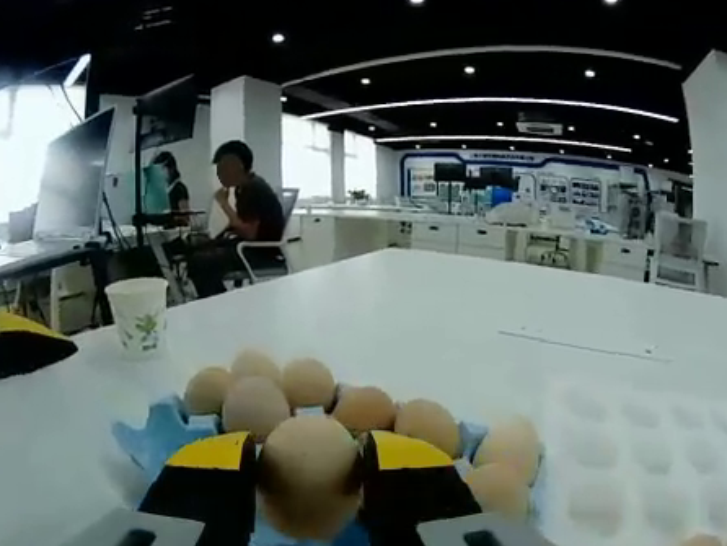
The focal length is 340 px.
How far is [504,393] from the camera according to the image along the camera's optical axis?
290 mm

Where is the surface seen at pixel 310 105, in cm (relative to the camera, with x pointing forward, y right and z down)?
(544.9, -84.0, -294.0)

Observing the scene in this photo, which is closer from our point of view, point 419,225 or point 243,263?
point 243,263

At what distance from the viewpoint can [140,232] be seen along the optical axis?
4.613 feet

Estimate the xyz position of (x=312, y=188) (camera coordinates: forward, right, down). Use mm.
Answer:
(5951, -890, -1514)

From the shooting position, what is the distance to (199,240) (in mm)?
2114

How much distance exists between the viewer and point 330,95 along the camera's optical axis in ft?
17.274

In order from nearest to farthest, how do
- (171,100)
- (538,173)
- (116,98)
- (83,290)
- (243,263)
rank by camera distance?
(171,100) → (243,263) → (83,290) → (116,98) → (538,173)

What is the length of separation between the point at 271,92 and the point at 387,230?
249.4 centimetres

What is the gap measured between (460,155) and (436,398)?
22.340 feet

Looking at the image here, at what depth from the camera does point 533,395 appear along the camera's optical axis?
284 millimetres

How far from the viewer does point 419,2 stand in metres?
2.135

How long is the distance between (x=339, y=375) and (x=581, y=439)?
0.748 ft

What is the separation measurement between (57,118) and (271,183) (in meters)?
3.087

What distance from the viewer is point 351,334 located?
426mm

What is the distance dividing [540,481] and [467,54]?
468.6 centimetres

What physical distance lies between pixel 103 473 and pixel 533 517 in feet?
0.820

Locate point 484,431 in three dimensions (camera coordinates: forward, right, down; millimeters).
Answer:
(182, 76, 93)

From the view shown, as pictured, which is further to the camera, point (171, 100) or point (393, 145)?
point (393, 145)

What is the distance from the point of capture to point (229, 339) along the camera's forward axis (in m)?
0.389

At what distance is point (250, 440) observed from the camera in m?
0.098

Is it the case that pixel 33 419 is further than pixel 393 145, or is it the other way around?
pixel 393 145

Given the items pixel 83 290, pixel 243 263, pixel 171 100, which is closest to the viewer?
pixel 171 100
